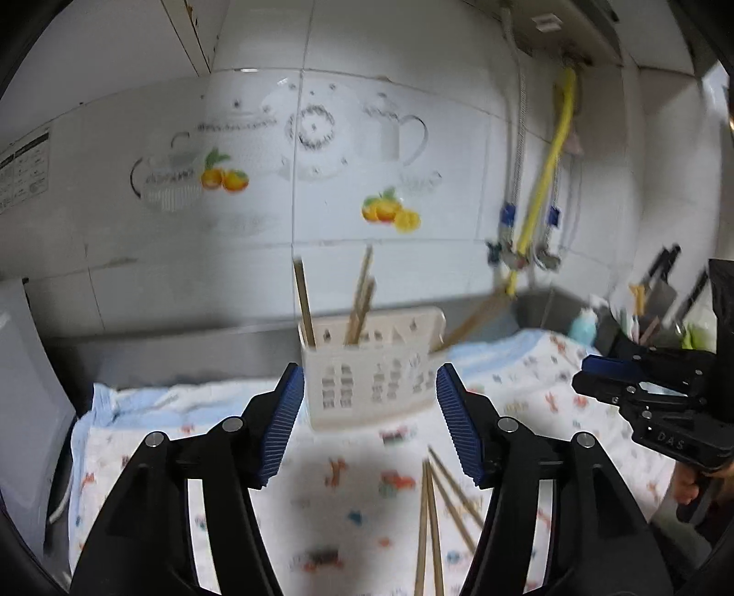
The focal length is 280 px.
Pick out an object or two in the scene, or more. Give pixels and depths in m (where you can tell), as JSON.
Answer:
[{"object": "printed cloth", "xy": [349, 504], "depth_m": 0.253}, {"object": "white appliance", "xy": [26, 381]}, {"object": "cream utensil holder", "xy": [372, 381], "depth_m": 0.334}]

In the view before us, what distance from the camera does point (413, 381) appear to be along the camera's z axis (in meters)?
0.362

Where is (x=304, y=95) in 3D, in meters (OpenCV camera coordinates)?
(-0.087, -0.266, 0.296)

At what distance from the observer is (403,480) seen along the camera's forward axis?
287 millimetres

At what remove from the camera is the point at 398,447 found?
0.335m

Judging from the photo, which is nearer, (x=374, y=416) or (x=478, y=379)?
(x=374, y=416)

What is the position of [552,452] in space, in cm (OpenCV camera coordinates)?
(5.4, 4.6, 6.1)

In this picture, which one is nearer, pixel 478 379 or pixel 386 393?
pixel 386 393

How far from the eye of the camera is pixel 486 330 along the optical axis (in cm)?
57.9

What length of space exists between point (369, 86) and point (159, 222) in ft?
1.129

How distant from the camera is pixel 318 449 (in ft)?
1.061

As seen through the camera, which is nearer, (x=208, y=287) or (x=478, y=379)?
(x=208, y=287)

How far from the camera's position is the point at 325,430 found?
0.352 m

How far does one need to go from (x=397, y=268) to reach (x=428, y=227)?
86 millimetres

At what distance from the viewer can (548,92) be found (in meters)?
0.424

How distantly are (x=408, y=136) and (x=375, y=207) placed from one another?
0.406 feet

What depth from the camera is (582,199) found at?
522 mm

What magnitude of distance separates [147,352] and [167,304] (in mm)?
82
